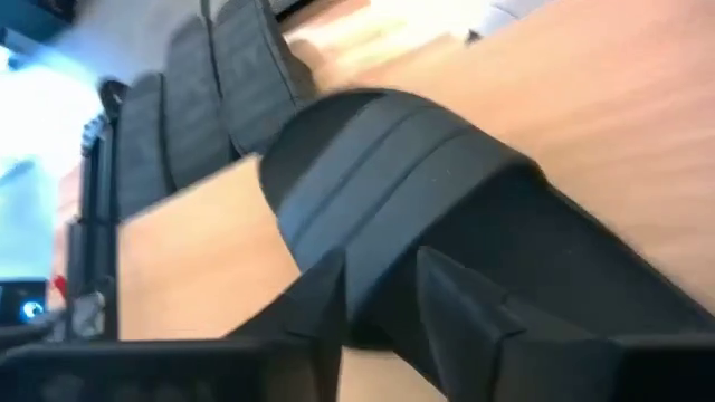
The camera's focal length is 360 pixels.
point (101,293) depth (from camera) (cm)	49
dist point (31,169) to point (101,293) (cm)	268
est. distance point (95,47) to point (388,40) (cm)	302
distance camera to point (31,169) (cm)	242
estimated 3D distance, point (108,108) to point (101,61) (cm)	249
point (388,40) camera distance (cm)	39
